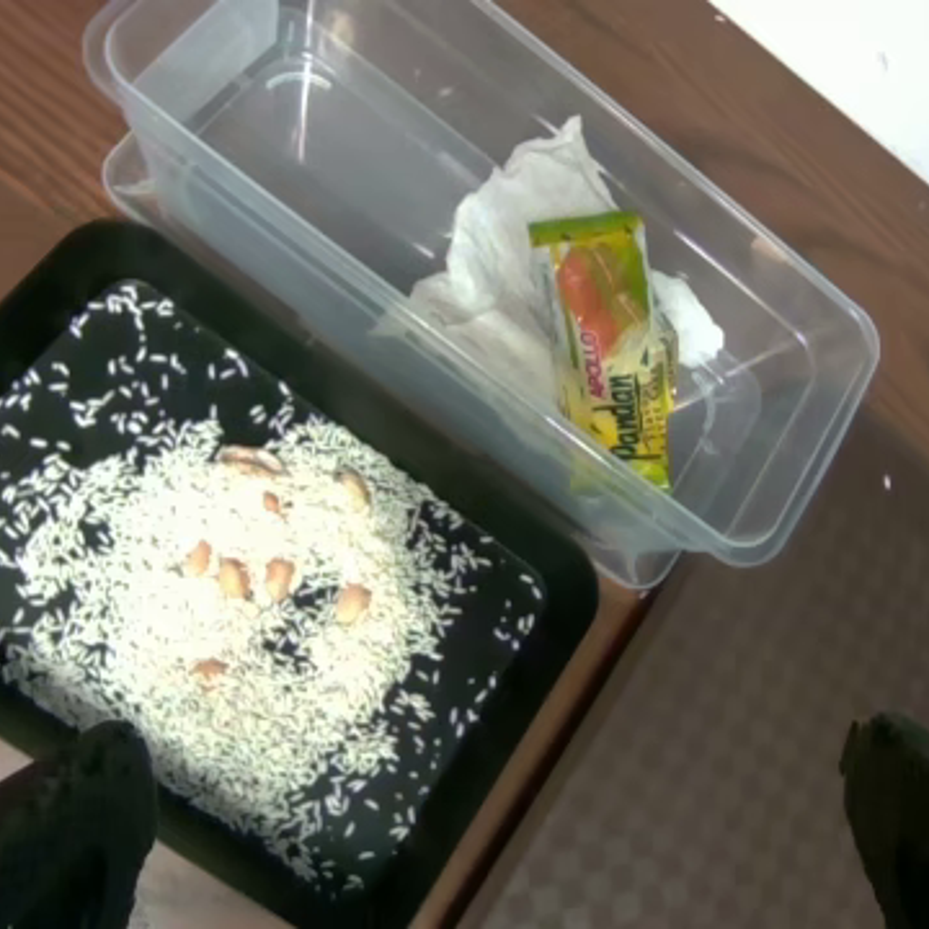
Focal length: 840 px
[request] Say whether the arm needs to shift left or right to align with the yellow snack wrapper.
[reply] right
[request] How far do I need to slide sideways to line up with the white tissue at pixel 478,300?
[reply] left: 0.8 cm
